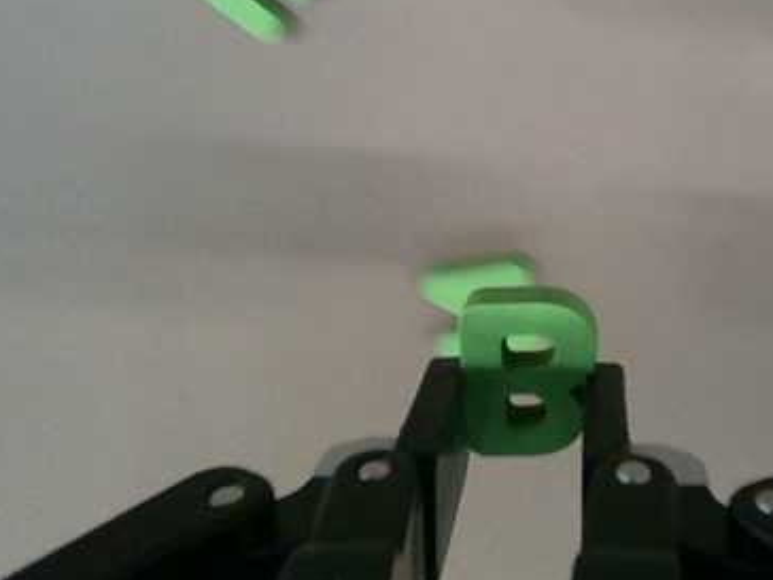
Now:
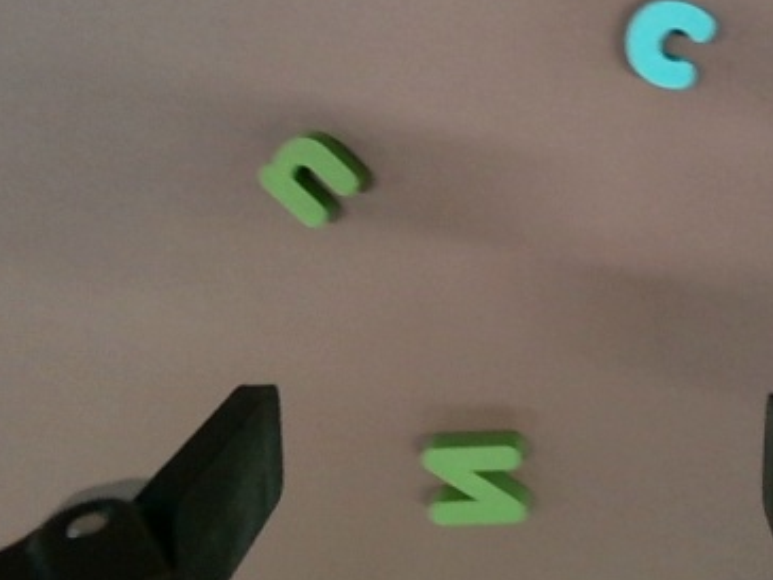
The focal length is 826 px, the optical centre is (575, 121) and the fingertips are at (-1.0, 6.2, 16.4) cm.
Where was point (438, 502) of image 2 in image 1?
[444, 333]
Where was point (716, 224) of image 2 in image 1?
out of view
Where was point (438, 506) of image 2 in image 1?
[445, 338]
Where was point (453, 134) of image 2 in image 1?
out of view
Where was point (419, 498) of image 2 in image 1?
[426, 332]
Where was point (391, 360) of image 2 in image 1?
[376, 186]
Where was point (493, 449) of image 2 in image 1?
[495, 268]
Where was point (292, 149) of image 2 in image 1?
out of view
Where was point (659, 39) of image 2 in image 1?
out of view
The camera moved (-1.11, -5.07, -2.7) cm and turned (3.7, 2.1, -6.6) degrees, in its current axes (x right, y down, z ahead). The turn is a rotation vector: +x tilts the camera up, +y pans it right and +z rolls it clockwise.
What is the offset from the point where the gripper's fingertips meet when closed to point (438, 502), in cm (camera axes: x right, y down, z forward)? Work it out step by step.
In image 1: (444, 333)
Lens distortion: small
Corrected for the turn = (444, 333) rotated by (-3.7, -2.1, 6.6) degrees = (383, 374)
Shift in y = 374 - 502 = -128 px
Pixels from centre = 374 - 121 = 253 px
Depth = (focal length · move down - pixels from centre · move ahead) / shift = (826 · (-5.07) - 253 · (-2.7)) / (-128) = (-4187.82 - (-683.1)) / (-128) = -3504.72 / (-128) = 27.4 cm
Right of the camera = (x - centre x) · depth / focal length = (438 - 575) · 27.4 / 826 = -4.5 cm
Down from the camera = (y - centre y) · depth / focal length = (502 - 121) · 27.4 / 826 = 12.6 cm
From the fingertips = (right, down, depth) - fingertips = (-4.5, 12.6, 27.4) - (-1.0, 6.2, 16.4) = (-3.5, 6.4, 11.0) cm
Would the fingertips close on that exact spot? no
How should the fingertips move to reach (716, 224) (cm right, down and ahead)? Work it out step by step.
In image 1: out of view, so can't triangulate
Depth by eye ≈ 25.3 cm
Right of the camera = (x - centre x) · depth / focal length = (716 - 575) · 25.3 / 826 = 4.3 cm
Down from the camera = (y - centre y) · depth / focal length = (224 - 121) · 25.3 / 826 = 3.2 cm
From the fingertips = (right, down, depth) - fingertips = (4.3, 3.2, 25.3) - (-1.0, 6.2, 16.4) = (5.3, -3.0, 8.9) cm
Would the fingertips close on that exact spot? no
